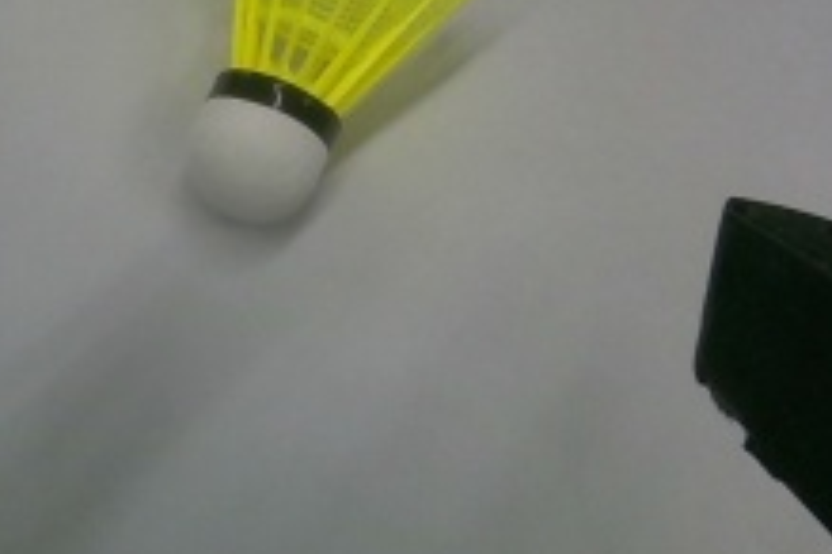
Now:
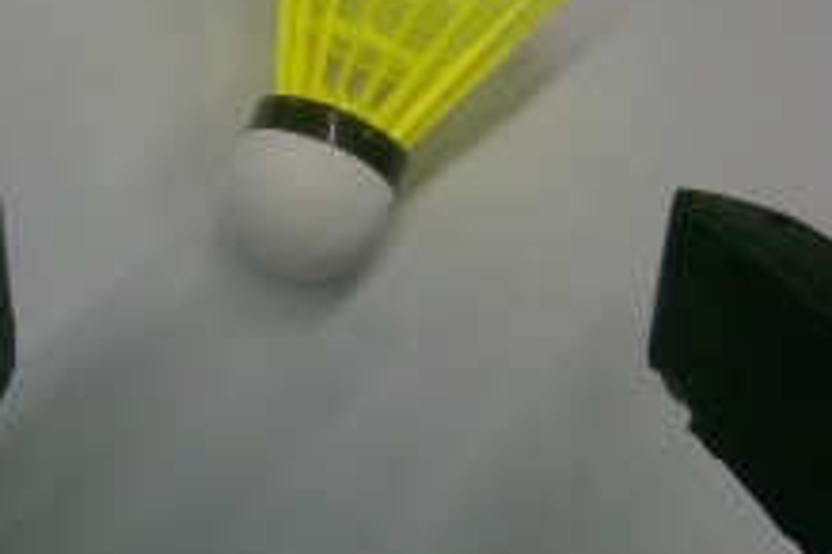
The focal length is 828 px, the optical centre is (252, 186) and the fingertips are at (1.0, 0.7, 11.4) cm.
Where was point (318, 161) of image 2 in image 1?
[266, 123]
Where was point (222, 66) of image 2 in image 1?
[185, 46]
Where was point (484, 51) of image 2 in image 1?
[403, 33]
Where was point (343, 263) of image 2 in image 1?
[287, 210]
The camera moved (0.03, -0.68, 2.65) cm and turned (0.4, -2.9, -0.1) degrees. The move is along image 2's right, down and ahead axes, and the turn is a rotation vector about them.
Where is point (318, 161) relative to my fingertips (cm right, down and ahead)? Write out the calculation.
In image 1: (266, 123)
Lens distortion: small
Corrected for the turn = (266, 123) rotated by (-0.4, 2.9, 0.1) degrees = (308, 129)
Parallax in y = 129 − 161 = -32 px
Pixels from centre = 129 − 186 = -57 px
Depth = (focal length × move down − pixels from centre × move ahead) / parallax = (828 × (-0.68) − (-57) × 2.65) / (-32) = (-563.04 − (-151.05)) / (-32) = -411.99 / (-32) = 12.9 cm
Right of the camera = (x − centre x) × depth / focal length = (318 − 252) × 12.9 / 828 = 1.0 cm
Down from the camera = (y − centre y) × depth / focal length = (161 − 186) × 12.9 / 828 = -0.4 cm
Offset = (right, down, depth) − fingertips = (1.0, -0.4, 12.9) − (1.0, 0.7, 11.4) = (0.0, -1.1, 1.5) cm
Between the fingers? no
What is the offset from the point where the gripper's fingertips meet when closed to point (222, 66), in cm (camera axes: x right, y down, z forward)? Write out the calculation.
In image 1: (185, 46)
Lens distortion: small
Corrected for the turn = (185, 46) rotated by (-0.4, 2.9, 0.1) degrees = (227, 52)
Parallax in y = 52 − 66 = -14 px
Pixels from centre = 52 − 186 = -134 px
Depth = (focal length × move down − pixels from centre × move ahead) / parallax = (828 × (-0.68) − (-134) × 2.65) / (-14) = (-563.04 − (-355.1)) / (-14) = -207.94 / (-14) = 14.9 cm
Right of the camera = (x − centre x) × depth / focal length = (222 − 252) × 14.9 / 828 = -0.5 cm
Down from the camera = (y − centre y) × depth / focal length = (66 − 186) × 14.9 / 828 = -2.2 cm
Offset = (right, down, depth) − fingertips = (-0.5, -2.2, 14.9) − (1.0, 0.7, 11.4) = (-1.5, -2.9, 3.5) cm
Between the fingers? no
